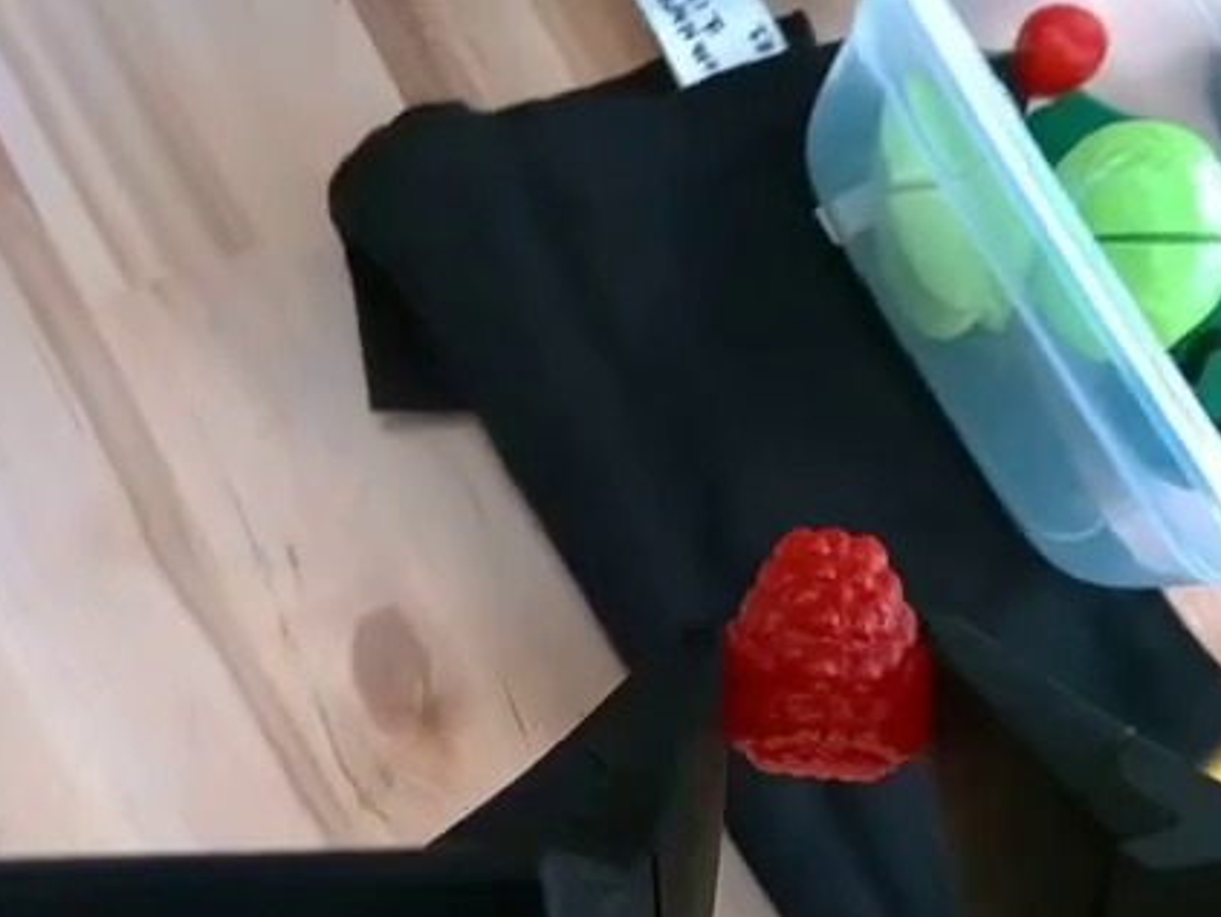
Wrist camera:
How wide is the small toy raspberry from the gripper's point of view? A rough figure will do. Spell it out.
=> Two centimetres
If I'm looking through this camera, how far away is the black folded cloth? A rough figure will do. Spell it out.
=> Twenty-three centimetres
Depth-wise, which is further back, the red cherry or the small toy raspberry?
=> The red cherry
